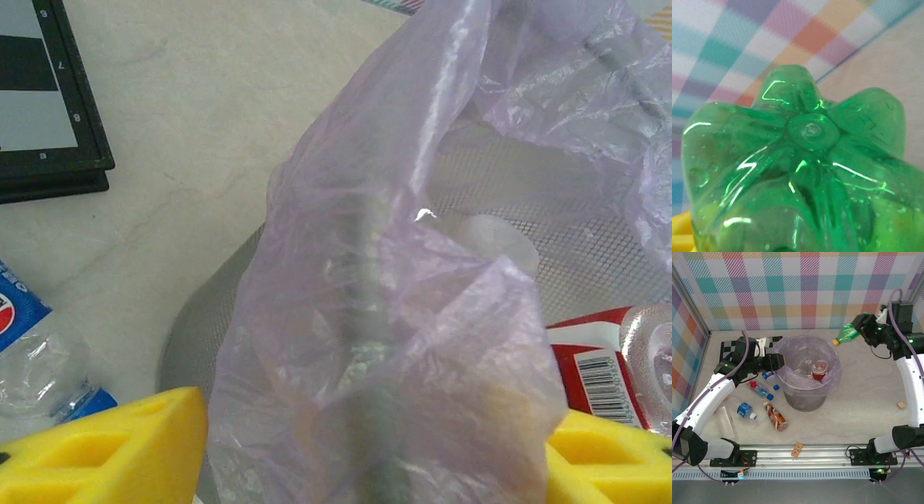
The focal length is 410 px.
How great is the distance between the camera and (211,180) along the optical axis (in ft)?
1.191

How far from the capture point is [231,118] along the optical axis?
392 millimetres

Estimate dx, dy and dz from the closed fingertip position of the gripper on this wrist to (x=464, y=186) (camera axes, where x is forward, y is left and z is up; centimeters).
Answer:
(15.8, -8.1, 7.6)

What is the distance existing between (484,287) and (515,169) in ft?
0.631

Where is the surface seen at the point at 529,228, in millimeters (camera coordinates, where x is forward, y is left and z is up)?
(251, -122, 15)

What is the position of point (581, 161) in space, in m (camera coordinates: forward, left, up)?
(0.217, -0.134, 0.049)

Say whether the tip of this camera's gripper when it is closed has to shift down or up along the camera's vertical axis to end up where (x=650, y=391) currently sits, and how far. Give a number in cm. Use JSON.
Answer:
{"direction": "down", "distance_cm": 2.3}

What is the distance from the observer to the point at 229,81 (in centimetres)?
40.3

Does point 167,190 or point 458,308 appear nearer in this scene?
point 458,308

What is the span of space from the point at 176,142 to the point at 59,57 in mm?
99

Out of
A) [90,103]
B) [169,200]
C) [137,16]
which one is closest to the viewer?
[90,103]

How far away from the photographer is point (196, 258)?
33.6 centimetres

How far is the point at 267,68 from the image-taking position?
434mm

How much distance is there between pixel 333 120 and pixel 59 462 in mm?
81

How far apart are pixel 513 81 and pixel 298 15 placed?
0.370 metres

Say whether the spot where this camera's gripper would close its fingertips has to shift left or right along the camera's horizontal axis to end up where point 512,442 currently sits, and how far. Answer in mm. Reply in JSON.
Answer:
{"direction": "right", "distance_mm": 26}

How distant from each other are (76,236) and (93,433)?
0.268 m

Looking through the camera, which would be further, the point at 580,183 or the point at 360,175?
the point at 580,183

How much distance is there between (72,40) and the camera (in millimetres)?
290

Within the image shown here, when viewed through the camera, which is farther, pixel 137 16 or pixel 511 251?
pixel 137 16

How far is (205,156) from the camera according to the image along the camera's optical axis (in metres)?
0.367

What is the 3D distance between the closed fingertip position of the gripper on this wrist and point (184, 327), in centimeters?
24.2

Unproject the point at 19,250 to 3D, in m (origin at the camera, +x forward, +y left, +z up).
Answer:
(0.272, 0.207, 0.002)

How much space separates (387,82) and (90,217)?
287 mm

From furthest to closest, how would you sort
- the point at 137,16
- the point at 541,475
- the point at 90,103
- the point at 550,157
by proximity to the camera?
the point at 137,16 → the point at 90,103 → the point at 550,157 → the point at 541,475

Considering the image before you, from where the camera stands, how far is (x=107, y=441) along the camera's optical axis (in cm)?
7.0

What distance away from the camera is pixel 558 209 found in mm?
237
